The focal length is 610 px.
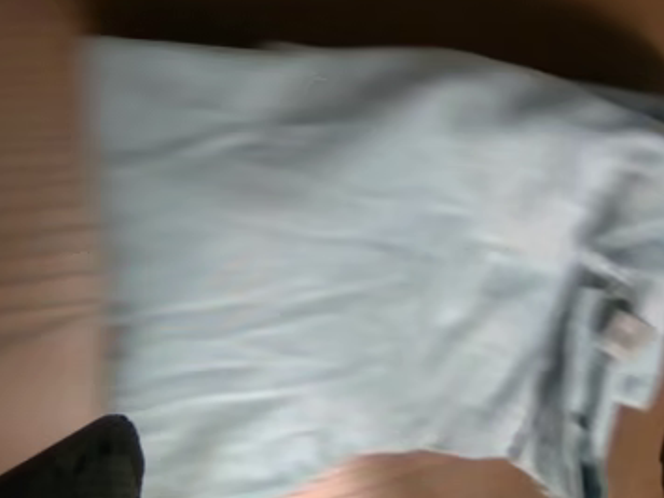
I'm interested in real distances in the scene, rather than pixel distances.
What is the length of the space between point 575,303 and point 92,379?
0.639 feet

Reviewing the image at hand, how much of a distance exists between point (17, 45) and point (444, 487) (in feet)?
0.82

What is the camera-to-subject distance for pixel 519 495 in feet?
1.00

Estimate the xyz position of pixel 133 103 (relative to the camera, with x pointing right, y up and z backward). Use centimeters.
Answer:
(-6.3, 4.7, -20.0)

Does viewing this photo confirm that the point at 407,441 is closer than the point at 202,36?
No

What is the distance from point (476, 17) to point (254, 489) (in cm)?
21.0

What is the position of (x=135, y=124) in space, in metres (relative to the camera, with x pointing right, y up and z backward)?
(-0.063, 0.040, -0.203)

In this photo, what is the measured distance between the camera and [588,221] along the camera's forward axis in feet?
0.78

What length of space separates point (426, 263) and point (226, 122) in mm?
92

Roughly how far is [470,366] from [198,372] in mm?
112

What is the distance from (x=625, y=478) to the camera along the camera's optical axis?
32.2 centimetres

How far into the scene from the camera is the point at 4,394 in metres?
0.22

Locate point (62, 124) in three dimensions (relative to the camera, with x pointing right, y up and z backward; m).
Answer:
(-0.083, 0.039, -0.198)

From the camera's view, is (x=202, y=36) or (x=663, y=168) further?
(x=663, y=168)

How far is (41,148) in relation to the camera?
0.20 m

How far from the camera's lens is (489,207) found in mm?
230

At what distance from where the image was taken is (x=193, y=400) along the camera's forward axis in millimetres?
242

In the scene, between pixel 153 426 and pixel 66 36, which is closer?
pixel 66 36

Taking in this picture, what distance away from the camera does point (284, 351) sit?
241 mm

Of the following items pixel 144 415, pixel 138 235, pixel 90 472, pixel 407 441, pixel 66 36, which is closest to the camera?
pixel 90 472

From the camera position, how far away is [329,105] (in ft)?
0.68

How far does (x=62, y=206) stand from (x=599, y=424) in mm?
235

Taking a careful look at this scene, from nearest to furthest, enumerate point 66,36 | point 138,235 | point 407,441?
point 66,36
point 138,235
point 407,441
